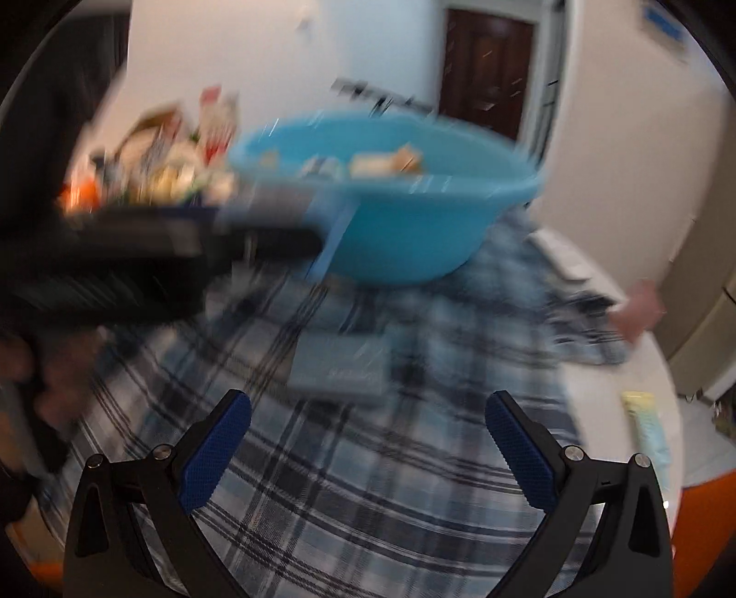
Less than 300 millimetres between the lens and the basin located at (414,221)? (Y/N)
Y
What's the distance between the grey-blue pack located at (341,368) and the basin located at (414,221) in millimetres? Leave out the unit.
106
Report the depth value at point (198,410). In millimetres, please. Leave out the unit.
169
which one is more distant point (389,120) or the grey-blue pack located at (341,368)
point (389,120)
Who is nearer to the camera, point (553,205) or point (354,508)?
point (354,508)
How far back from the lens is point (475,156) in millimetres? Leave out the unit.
290
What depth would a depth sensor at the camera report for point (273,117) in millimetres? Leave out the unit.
1016
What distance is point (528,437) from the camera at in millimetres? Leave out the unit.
76
